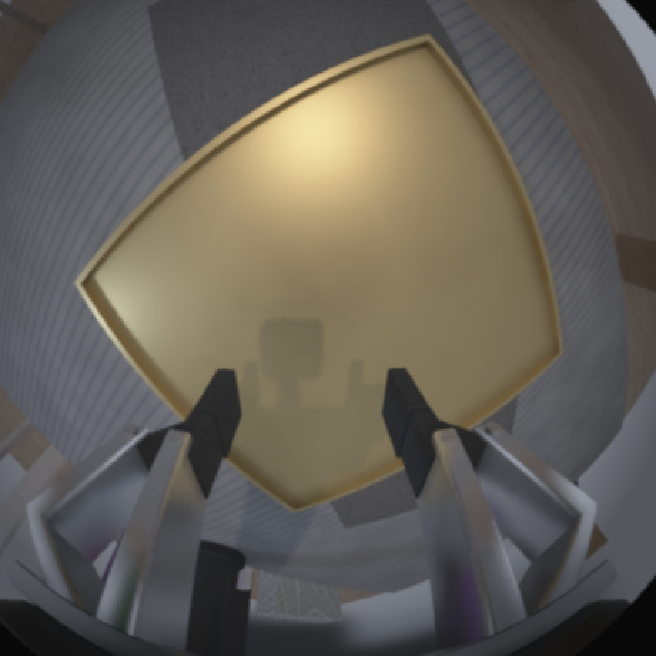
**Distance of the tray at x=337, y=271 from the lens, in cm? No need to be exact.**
The camera is 16 centimetres from the tray at x=337, y=271.

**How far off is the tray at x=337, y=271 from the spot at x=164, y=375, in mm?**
Straight line: 141 millimetres.

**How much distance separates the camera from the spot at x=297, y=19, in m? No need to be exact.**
Approximately 0.09 metres.

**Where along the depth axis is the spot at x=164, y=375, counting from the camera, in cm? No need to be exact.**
It's 17 centimetres away.

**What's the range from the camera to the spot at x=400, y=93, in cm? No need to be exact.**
Around 12 centimetres.

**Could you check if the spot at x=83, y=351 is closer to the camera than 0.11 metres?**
No.

